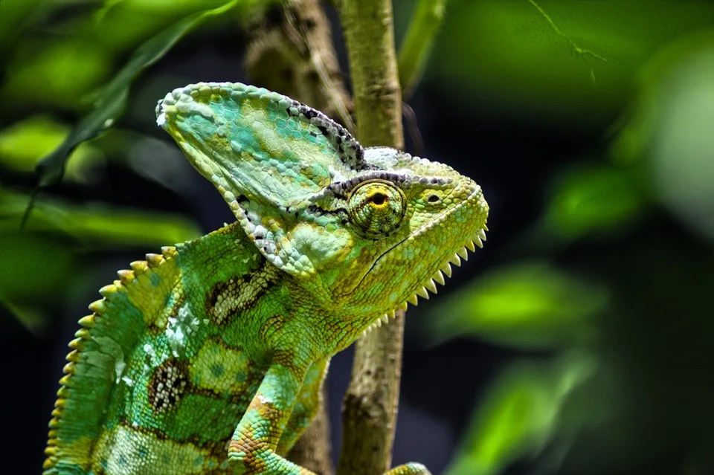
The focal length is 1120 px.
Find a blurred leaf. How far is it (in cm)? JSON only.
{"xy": [523, 308], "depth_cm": 34.3}
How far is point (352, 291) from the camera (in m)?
0.290
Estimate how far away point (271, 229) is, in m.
0.289
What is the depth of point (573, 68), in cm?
23.5
